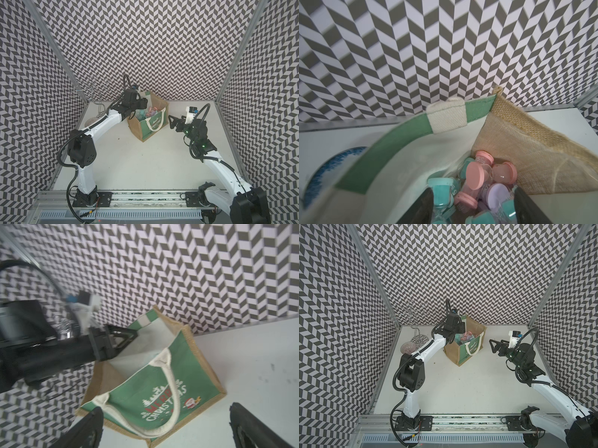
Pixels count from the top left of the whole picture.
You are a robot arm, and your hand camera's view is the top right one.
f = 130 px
Query: Along the gripper's axis, how far is the blue-rimmed plate near (327,170) ahead of the jaws?
A. 4.2 cm B. 10.8 cm C. 6.7 cm
Result: B.
Query: Estimate how far the blue-rimmed plate near (327,170) sits to the left or right of the gripper tips.
A. left by 26.4 cm B. right by 26.4 cm
Result: A.
Query: Which way is the teal hourglass near (442,191) from the gripper, left or right?
A. right B. left
Result: B.
Query: If we only count the gripper's forward direction, how far is the teal hourglass near (442,191) from the fingertips?
A. 1.0 cm B. 3.6 cm C. 6.9 cm D. 1.9 cm
Result: C.
Query: In the wrist-mounted camera's picture, how far above or below the tool's aim does the teal hourglass near (442,191) appear?
A. down by 10.7 cm B. up by 10.7 cm
Result: A.
